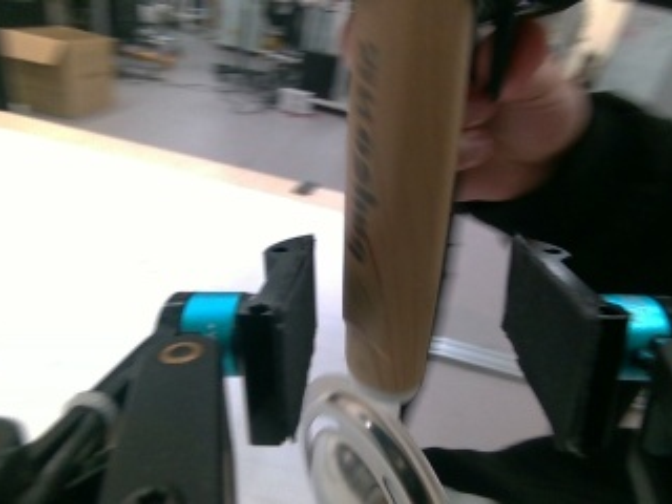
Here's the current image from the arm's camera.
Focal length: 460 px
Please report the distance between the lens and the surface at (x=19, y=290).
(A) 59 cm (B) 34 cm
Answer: B
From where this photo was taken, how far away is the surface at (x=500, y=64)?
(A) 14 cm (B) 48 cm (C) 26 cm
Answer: A
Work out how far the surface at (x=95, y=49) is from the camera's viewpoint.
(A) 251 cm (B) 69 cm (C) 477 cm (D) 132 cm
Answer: A
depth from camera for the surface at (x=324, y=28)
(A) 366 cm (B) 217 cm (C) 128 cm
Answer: A
